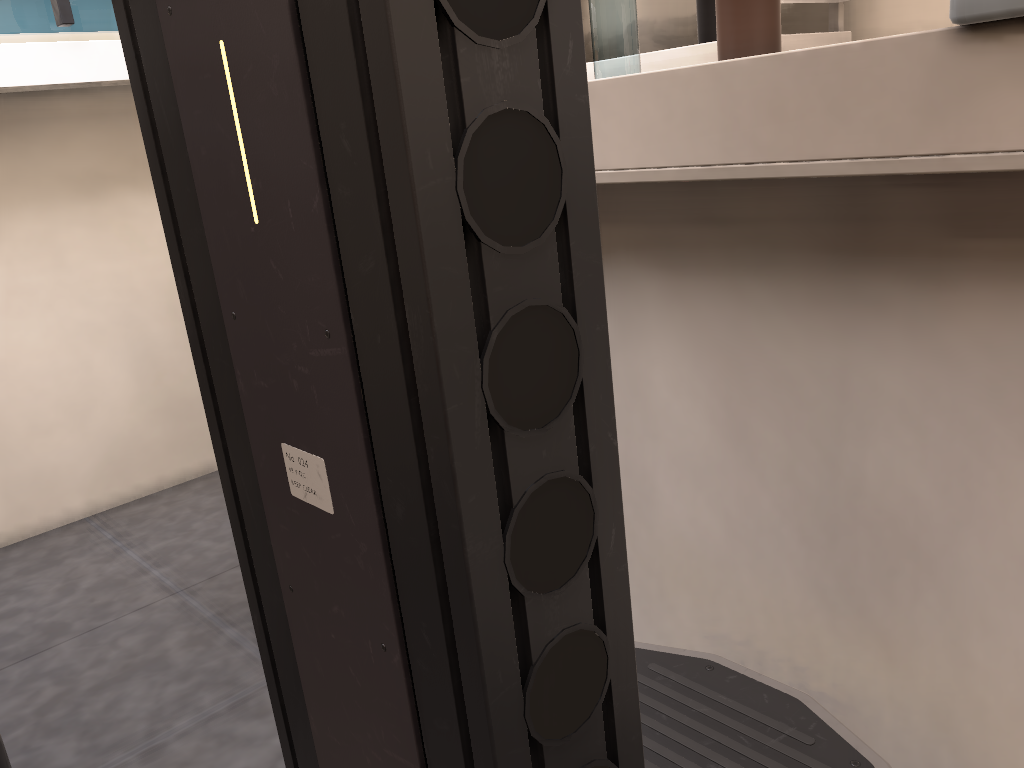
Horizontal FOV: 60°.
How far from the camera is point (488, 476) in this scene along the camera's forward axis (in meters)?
0.387

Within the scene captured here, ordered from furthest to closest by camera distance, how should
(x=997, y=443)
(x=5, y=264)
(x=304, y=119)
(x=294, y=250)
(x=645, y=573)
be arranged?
(x=5, y=264) → (x=645, y=573) → (x=997, y=443) → (x=294, y=250) → (x=304, y=119)

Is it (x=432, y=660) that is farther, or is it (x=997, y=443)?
(x=997, y=443)

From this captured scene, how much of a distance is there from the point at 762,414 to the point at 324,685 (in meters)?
0.516

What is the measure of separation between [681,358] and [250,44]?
0.625 metres

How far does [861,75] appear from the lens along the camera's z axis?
0.612 metres

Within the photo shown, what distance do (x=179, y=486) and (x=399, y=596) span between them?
1902 millimetres

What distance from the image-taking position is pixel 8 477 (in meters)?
1.929

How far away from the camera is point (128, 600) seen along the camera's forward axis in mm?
1641

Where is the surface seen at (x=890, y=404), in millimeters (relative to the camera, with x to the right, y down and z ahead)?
(331, 18, 771)

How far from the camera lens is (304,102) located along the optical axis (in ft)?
1.228

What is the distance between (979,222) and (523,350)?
0.468 m

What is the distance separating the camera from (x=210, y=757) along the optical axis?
1.189 m

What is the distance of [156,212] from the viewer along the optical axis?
206.2 centimetres

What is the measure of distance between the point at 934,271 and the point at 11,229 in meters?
1.830

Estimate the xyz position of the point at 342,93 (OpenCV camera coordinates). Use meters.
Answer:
(-0.068, -0.117, 0.355)

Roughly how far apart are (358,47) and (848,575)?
0.712 meters

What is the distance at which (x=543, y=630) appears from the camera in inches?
16.77

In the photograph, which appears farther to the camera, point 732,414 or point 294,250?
point 732,414

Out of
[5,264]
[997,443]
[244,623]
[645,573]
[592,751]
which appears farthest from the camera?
[5,264]

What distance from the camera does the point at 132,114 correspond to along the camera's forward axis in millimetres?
1996

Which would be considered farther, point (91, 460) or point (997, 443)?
point (91, 460)

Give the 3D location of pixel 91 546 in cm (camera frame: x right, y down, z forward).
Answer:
(-90.3, 34.9, 189.2)
